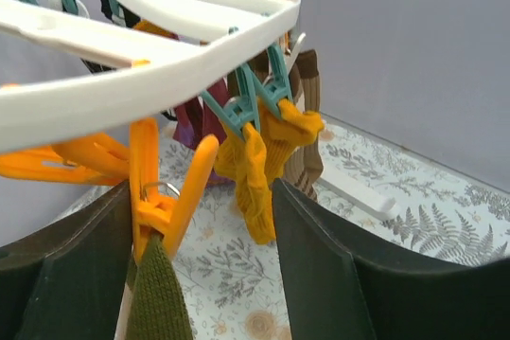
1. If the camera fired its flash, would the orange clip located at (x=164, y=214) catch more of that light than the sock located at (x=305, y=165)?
yes
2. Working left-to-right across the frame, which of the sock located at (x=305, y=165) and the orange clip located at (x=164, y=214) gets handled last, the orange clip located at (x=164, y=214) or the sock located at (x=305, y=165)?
the sock
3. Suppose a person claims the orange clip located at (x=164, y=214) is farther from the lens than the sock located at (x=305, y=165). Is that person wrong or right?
wrong
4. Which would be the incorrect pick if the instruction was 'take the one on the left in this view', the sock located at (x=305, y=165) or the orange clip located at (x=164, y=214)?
the sock
